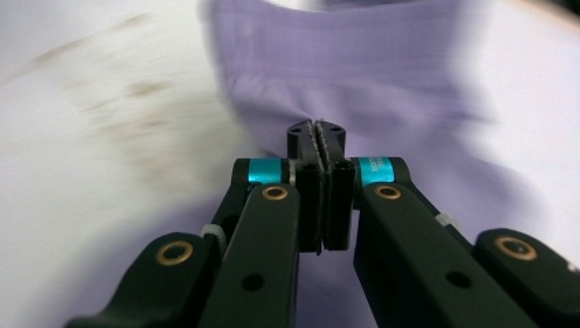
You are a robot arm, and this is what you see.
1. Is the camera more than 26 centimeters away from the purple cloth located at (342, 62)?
Nope
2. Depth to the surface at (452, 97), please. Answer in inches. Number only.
8.8
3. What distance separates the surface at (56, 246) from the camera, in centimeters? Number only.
14.4
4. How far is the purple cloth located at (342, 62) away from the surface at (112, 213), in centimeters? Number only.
15.3
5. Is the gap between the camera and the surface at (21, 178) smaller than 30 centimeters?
Yep
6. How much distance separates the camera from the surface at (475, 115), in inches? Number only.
8.6
